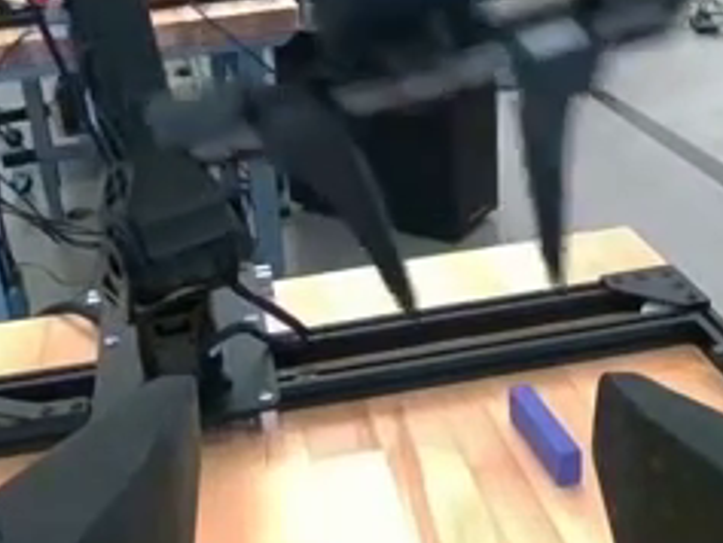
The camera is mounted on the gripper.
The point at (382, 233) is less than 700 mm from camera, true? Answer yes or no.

yes

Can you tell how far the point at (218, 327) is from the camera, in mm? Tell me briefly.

The camera sees the point at (218, 327) at a depth of 667 mm.

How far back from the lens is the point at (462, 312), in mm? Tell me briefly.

The point at (462, 312) is at a depth of 737 mm.

